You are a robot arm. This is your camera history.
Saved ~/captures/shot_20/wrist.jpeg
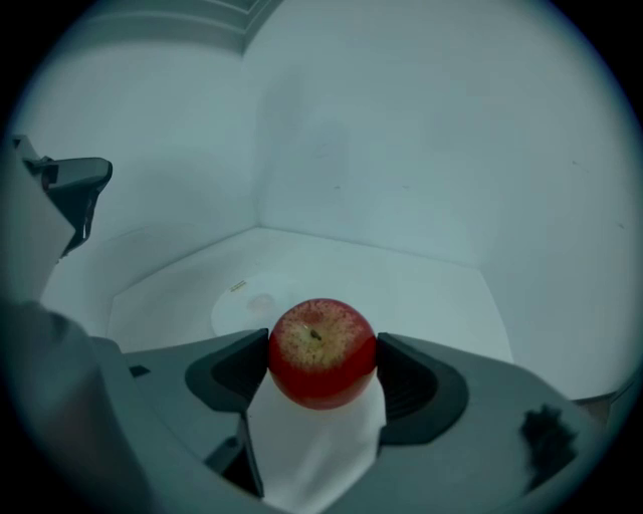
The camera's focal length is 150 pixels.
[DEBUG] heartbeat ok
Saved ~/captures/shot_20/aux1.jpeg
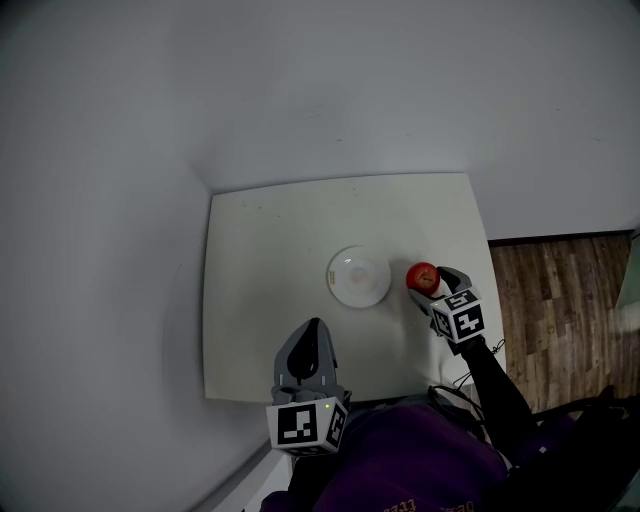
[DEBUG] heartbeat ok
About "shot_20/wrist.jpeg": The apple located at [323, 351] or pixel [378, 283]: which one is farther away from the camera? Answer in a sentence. Between pixel [378, 283] and the apple located at [323, 351], the one that lies farther from the camera is pixel [378, 283].
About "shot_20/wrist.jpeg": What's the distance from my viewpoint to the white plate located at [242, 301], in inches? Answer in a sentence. Seen from the camera, the white plate located at [242, 301] lies at a depth of 9.8 inches.
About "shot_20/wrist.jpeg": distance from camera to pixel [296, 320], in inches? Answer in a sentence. The distance from the camera to pixel [296, 320] comes out to 3.1 inches.
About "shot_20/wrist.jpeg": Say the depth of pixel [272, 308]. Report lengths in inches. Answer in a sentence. Seen from the camera, pixel [272, 308] lies at a depth of 9.2 inches.
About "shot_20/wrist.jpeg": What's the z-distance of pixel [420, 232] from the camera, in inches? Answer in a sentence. Along the camera's viewing axis, pixel [420, 232] is 12.4 inches out.
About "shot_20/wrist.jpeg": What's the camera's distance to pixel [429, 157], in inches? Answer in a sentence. The estimated depth of pixel [429, 157] from the camera is 9.5 inches.
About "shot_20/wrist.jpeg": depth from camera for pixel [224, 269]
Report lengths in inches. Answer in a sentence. Pixel [224, 269] appears at a camera distance of 13.8 inches.
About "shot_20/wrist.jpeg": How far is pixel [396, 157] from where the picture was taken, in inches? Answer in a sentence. The camera depth at pixel [396, 157] is 10.9 inches.
